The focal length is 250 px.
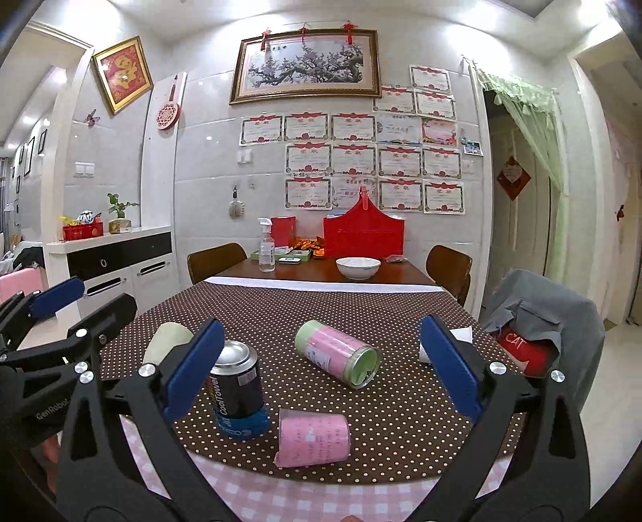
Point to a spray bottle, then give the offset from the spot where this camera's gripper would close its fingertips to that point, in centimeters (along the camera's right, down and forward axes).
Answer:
(267,251), offset (-23.0, -2.1, 88.4)

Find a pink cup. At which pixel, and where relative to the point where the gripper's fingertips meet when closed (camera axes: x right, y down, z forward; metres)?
(313, 440), offset (-0.010, 0.143, 0.051)

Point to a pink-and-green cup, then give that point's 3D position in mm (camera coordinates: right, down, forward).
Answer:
[339,353], at (24, 152, 332)

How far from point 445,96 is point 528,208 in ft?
4.262

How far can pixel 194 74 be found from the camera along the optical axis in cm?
136.5

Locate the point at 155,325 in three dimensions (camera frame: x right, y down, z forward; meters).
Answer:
(-0.399, 0.186, 0.471)

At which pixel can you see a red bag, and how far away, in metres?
(363, 237), 1.253 metres

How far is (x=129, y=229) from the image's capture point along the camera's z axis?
1139 millimetres

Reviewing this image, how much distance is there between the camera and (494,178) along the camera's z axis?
6.727ft

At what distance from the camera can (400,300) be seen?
26.91 inches

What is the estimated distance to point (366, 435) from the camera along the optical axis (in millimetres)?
232

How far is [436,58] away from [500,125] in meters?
1.179

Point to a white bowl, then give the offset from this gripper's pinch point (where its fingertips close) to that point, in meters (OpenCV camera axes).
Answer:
(358, 268), offset (0.126, 0.036, 0.742)

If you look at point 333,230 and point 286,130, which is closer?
point 333,230

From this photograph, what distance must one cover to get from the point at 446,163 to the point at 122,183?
2225 mm

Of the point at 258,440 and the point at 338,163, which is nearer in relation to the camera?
the point at 258,440

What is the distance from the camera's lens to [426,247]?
1439mm

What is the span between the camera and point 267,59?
1.312 metres

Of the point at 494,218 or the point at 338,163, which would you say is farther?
the point at 494,218

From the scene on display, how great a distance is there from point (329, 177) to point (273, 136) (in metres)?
0.446

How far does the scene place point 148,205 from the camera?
1.525m

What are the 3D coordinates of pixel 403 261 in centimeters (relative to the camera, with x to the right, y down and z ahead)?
(40.4, 6.8, 119.0)
